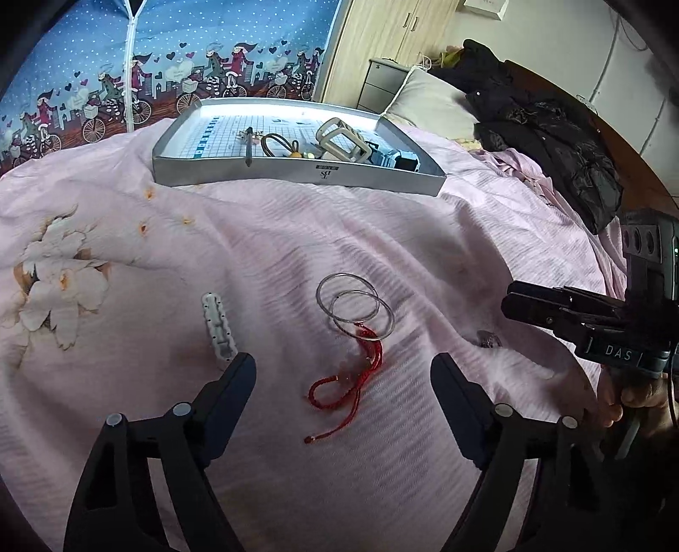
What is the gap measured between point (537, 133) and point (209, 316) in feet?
3.131

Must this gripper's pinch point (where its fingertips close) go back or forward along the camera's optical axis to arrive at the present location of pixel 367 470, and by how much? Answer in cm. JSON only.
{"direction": "back", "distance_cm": 3.2}

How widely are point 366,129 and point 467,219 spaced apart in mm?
280

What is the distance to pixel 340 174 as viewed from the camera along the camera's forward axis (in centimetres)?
25.8

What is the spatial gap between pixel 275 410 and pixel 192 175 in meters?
0.220

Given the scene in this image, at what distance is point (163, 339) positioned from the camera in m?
0.126

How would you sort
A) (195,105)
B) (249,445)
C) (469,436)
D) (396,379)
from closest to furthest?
(469,436), (249,445), (396,379), (195,105)

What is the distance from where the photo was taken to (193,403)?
0.231 ft

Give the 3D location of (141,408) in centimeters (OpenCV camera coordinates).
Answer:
(-10.4, 6.4, 9.5)

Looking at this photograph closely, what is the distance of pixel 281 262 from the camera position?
18.8cm

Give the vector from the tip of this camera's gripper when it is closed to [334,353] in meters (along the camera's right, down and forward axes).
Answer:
(-0.004, 0.005, 0.023)

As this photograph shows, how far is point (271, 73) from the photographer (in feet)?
2.332

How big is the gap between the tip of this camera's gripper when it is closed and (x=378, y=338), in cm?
4.2

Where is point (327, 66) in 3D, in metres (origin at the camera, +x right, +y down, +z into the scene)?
(-0.061, -0.982, 0.856)

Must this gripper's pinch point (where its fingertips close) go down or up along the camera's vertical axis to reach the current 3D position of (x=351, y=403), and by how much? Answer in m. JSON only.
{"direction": "down", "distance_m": 0.028}

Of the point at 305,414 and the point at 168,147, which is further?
the point at 168,147

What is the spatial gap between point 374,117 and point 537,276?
40.3cm

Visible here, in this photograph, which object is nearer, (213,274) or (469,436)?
(469,436)

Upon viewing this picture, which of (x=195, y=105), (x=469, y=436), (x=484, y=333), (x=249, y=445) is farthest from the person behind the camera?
(x=195, y=105)

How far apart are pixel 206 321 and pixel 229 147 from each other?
245 millimetres

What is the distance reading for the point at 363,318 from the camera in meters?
0.176

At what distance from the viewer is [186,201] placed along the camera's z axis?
192 mm

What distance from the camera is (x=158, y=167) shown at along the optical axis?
18.8 centimetres

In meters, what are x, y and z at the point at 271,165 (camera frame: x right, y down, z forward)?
(-0.067, -0.116, 0.225)

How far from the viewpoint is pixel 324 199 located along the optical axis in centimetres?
23.7

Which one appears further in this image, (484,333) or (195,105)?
(195,105)

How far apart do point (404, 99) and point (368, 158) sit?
635 mm
